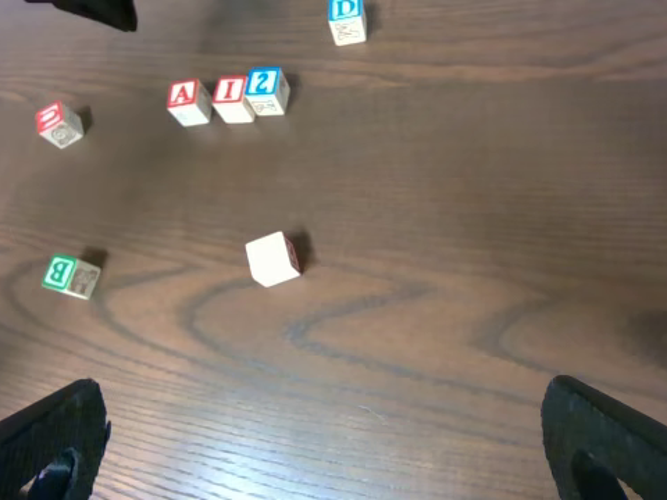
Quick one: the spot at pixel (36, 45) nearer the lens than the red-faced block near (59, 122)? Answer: nope
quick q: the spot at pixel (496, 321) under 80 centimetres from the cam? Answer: yep
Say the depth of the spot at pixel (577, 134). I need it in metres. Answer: 0.346
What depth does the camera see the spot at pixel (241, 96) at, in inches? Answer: 15.6
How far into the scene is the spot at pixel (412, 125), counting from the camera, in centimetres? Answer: 38.1
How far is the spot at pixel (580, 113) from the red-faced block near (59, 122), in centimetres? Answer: 47.7
